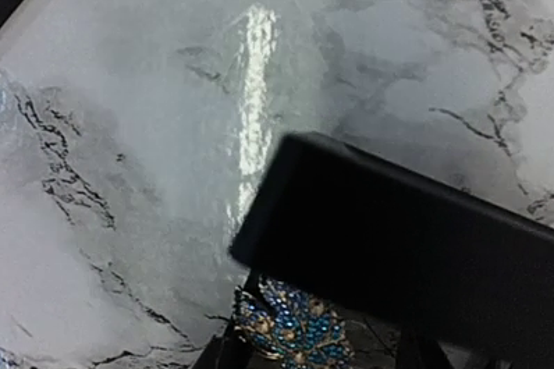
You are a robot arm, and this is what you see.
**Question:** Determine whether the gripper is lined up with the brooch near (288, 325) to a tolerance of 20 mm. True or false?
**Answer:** true

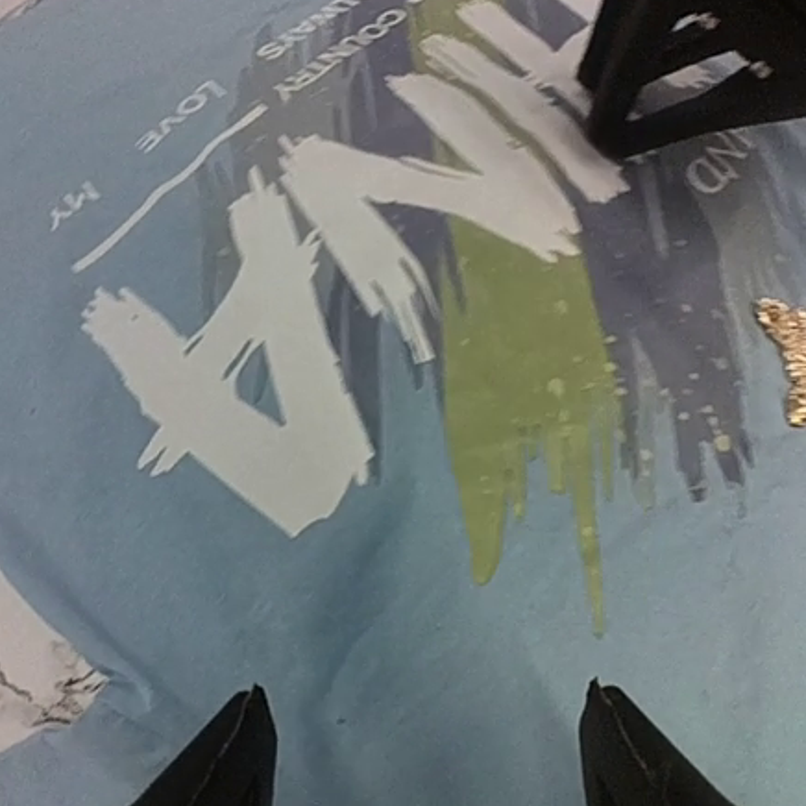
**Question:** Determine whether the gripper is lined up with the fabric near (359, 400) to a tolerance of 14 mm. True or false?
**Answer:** false

